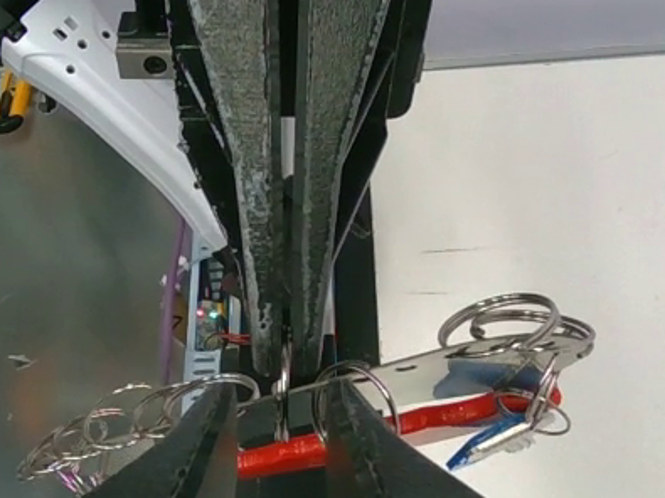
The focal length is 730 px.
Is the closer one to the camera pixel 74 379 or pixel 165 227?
pixel 74 379

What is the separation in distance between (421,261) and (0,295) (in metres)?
0.39

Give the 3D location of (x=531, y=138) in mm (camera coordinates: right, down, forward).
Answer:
(186, -103, 709)

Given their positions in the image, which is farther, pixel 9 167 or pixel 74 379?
pixel 9 167

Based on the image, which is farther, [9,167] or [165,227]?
[9,167]

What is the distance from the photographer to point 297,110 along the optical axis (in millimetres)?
145

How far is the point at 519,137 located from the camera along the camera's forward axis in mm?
709

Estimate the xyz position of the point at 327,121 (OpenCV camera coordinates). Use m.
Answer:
(-0.001, -0.025, 0.144)

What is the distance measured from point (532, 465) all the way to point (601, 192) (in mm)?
262

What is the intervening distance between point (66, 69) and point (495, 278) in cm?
38.3

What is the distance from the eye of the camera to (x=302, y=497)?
21.57 inches

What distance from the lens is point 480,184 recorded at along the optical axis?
0.69 m

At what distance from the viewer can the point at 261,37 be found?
0.464 feet

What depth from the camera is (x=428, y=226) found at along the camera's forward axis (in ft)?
2.18

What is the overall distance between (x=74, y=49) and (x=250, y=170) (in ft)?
1.18

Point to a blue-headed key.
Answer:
[485, 441]

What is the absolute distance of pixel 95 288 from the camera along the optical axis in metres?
0.65

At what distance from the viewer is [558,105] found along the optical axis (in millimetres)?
726
